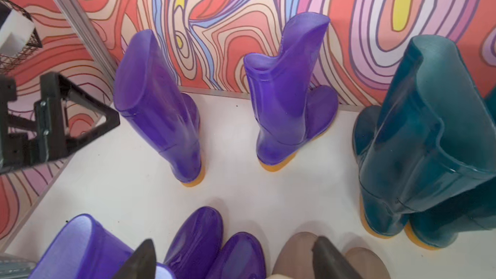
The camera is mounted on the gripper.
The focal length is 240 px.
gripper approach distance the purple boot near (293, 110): 28 cm.
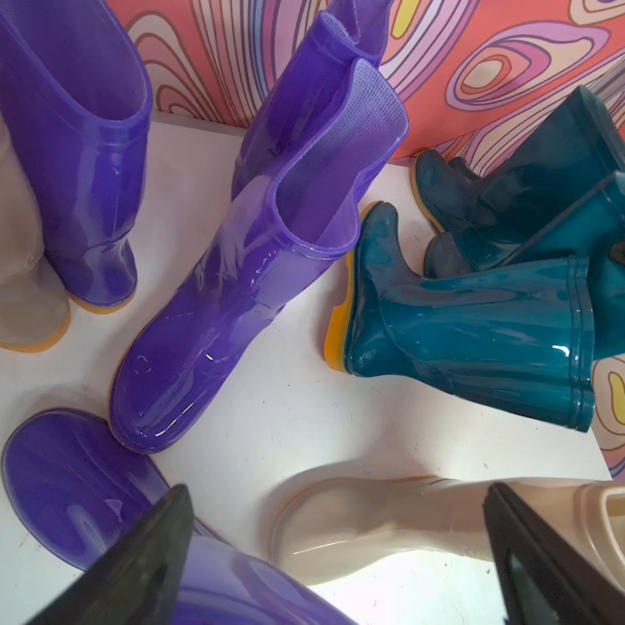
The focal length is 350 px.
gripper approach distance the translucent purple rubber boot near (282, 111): 28 cm.
